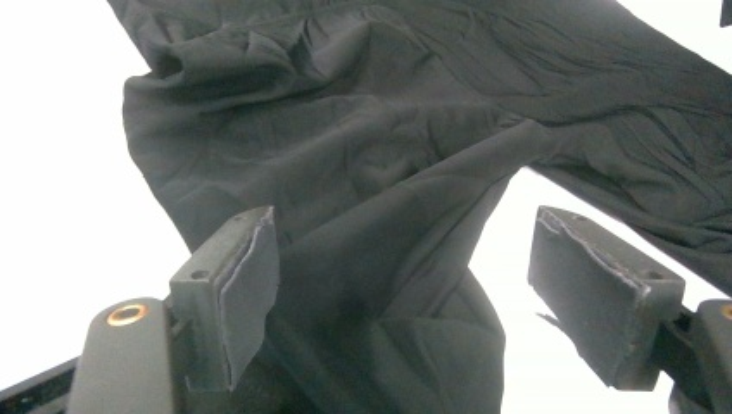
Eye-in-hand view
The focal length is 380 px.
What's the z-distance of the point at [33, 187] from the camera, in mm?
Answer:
162 millimetres.
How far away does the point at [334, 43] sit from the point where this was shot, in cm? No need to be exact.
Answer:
About 21 centimetres.
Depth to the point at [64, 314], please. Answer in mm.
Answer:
I'd estimate 137 millimetres.
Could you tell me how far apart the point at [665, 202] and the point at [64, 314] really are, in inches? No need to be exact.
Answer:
Approximately 11 inches.
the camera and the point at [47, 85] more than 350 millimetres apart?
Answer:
no
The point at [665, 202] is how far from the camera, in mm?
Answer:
About 197 millimetres.
